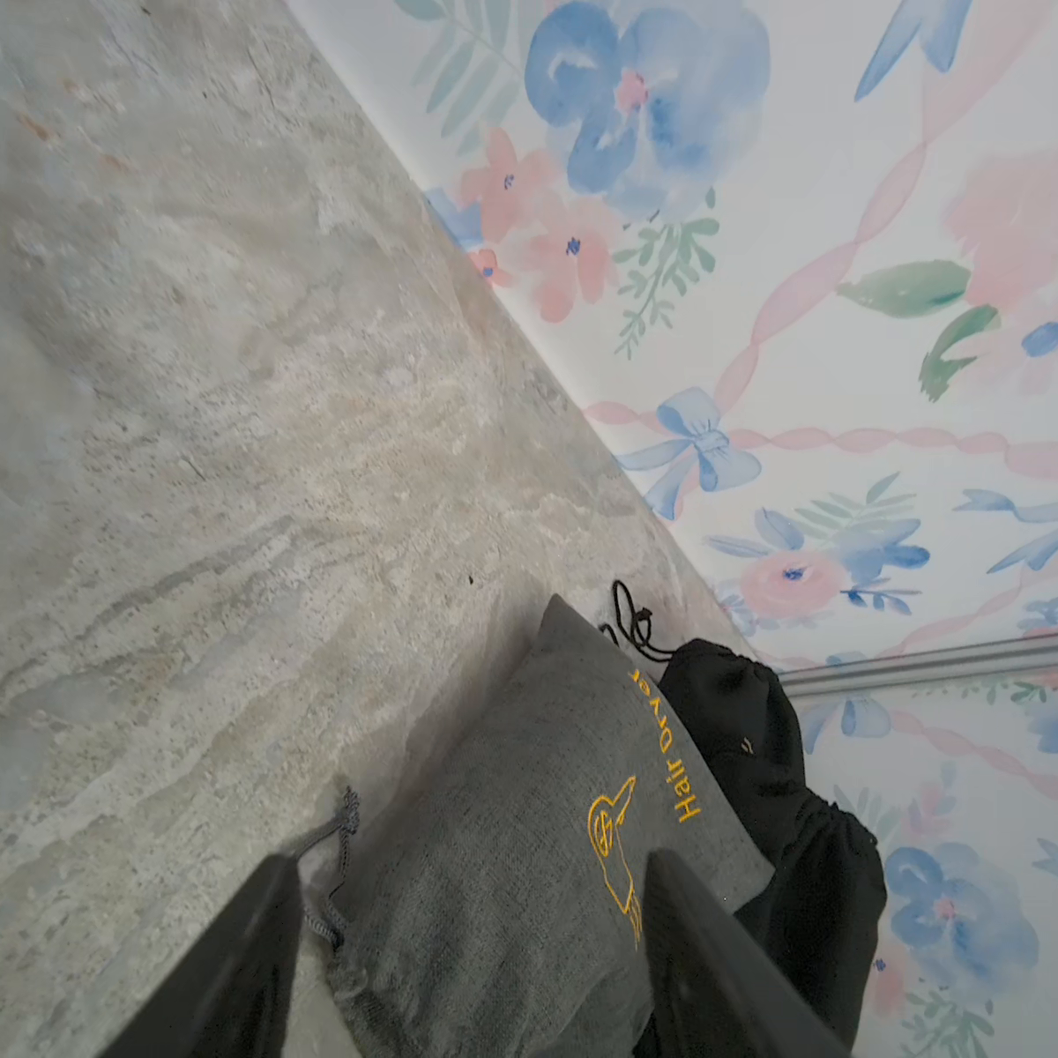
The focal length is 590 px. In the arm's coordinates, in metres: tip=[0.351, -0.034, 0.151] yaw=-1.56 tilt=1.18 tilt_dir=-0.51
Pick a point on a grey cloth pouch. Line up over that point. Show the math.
Grey cloth pouch: pixel (489, 957)
Spot straight below the gripper: (109, 865)
Error right in the picture: about 0.118 m
Error up in the picture: about -0.029 m
Picture right, in the arm's axes = (cos(yaw), sin(yaw)) = (cos(-1.56), sin(-1.56)) = (0.011, -1.000)
Picture up, in the arm's axes = (-sin(yaw), cos(yaw)) = (1.000, 0.011)
Move = error right * picture right + error up * picture up = 0.118 * (0.011, -1.000) + (-0.029) * (1.000, 0.011) = (-0.028, -0.118) m
New position = tip + move = (0.351, -0.034) + (-0.028, -0.118) = (0.323, -0.152) m
Distance to move = sqrt((-0.028)^2 + (-0.118)^2) = 0.121 m
Lined up already (within 0.02 m)? 0.121 >= 0.02, so no
